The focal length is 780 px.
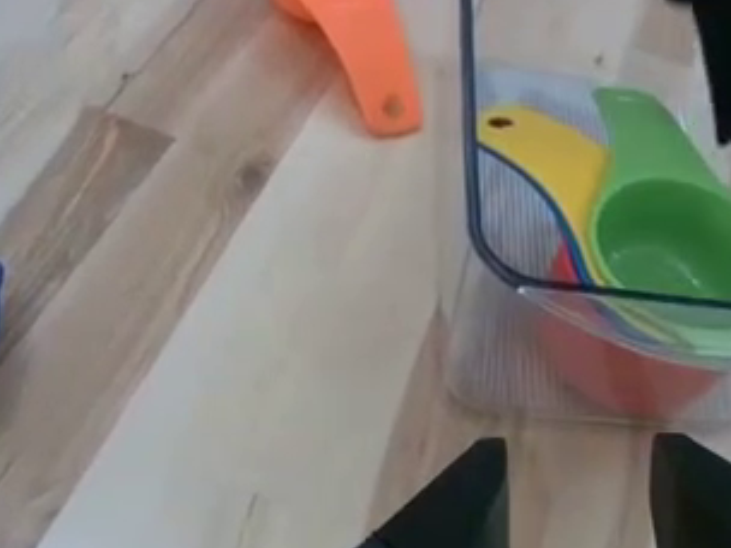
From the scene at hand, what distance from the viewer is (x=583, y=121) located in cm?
30.8

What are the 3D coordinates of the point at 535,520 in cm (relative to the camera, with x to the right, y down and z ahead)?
(6.1, 9.0, 27.2)

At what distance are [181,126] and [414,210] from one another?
0.108 meters

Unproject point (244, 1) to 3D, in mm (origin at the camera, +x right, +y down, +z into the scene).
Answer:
(-58, -137, 421)

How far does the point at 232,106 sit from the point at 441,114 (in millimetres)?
98

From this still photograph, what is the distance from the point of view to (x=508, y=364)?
1.019ft

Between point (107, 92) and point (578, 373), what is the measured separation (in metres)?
0.238

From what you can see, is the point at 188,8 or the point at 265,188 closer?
the point at 265,188

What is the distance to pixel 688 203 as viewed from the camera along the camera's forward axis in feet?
0.934

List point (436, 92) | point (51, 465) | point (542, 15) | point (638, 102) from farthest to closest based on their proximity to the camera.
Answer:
point (542, 15) > point (436, 92) > point (638, 102) > point (51, 465)

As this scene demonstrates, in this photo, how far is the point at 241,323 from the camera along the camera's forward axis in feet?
1.015

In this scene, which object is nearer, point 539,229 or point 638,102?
point 539,229

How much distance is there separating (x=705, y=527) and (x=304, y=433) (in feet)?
0.721

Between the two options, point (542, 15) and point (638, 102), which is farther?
point (542, 15)

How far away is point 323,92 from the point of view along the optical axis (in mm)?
389

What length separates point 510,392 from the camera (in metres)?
0.303

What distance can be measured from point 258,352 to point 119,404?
0.166 ft

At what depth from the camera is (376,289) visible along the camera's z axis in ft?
1.068

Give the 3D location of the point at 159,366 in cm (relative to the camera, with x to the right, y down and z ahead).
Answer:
(-7.2, 3.4, 29.5)

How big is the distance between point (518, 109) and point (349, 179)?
86 mm

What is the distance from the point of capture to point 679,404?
0.956ft

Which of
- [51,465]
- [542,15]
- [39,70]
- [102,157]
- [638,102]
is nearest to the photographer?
[51,465]

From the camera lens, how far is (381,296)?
1.060 feet
